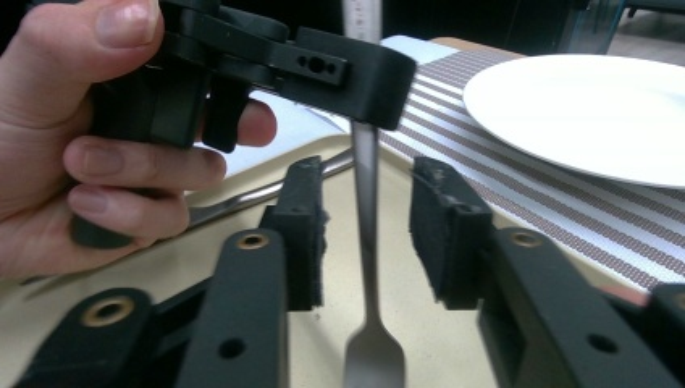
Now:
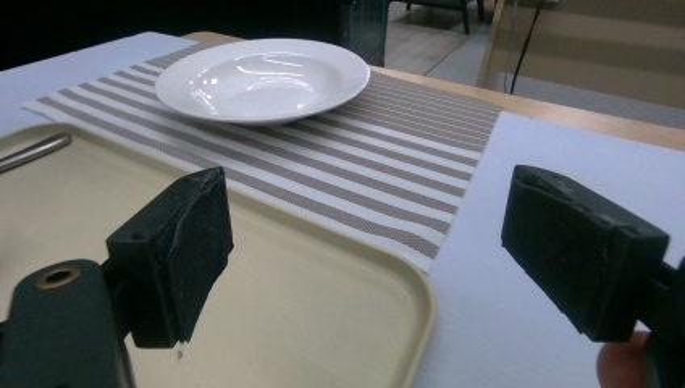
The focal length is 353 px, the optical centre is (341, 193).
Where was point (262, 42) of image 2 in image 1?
[576, 59]
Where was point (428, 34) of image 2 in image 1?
[660, 49]
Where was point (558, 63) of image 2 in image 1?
out of view
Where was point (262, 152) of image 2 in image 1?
[627, 224]
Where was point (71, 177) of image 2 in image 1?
[383, 208]
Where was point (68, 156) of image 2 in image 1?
hidden
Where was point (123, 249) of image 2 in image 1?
on the gripper
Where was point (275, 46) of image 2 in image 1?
[596, 65]
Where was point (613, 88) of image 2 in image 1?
out of view
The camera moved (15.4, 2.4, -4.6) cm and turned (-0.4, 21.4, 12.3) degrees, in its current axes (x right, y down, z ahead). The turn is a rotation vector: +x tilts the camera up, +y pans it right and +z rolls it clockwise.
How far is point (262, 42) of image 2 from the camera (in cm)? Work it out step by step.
Same point in image 1: (576, 59)
Lens distortion: small
Without the rotation = (576, 59) rotated by (0.4, -21.4, -12.3) degrees = (391, 47)
Shift in x = 391 - 262 = 129 px
Pixels from centre = 391 - 341 = 50 px
Depth = (focal length × move right - pixels from centre × move ahead) / shift = (353 × 15.4 - 50 × (-4.6)) / 129 = (5436.2 - (-230)) / 129 = 5666.2 / 129 = 43.9 cm
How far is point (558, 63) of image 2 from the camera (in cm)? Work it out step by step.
Same point in image 1: out of view, so can't triangulate
Estimated depth ≈ 124.8 cm
